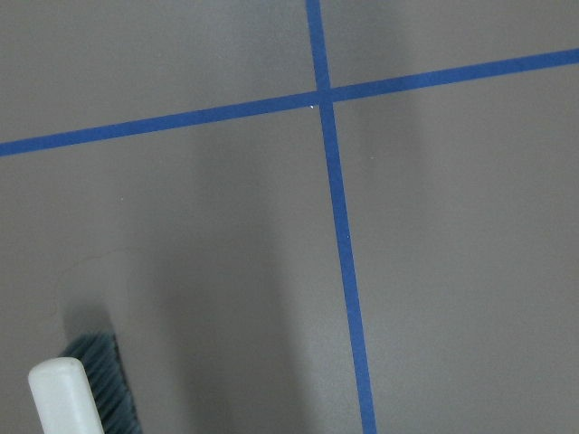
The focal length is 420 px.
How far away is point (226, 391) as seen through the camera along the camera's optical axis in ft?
1.049

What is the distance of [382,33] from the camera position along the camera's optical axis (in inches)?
11.60

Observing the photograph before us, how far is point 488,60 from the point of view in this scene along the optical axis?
0.290m

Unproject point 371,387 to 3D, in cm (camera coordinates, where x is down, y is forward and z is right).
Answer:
(12.8, 31.1, 6.0)

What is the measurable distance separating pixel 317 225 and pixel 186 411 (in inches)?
6.96

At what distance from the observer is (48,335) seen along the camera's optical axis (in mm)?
328

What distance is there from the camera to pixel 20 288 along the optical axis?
32.7 cm

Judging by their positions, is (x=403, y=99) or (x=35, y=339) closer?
(x=403, y=99)

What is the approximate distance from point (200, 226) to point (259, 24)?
0.153 metres

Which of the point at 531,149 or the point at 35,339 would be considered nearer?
the point at 531,149

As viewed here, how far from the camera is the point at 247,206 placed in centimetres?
31.0

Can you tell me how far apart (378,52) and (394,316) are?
19.0cm

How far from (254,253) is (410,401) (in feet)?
0.522

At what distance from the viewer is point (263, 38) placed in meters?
0.301

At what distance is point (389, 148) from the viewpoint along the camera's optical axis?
0.982 ft

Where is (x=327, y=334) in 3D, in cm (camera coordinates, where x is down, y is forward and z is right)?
(8.8, 31.1, 2.7)

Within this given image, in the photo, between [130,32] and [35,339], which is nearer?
[130,32]

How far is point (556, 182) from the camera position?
0.959 feet

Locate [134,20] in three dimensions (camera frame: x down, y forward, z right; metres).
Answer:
(-0.144, 0.307, -0.115)

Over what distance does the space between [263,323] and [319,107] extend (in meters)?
0.165

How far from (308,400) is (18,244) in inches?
10.01
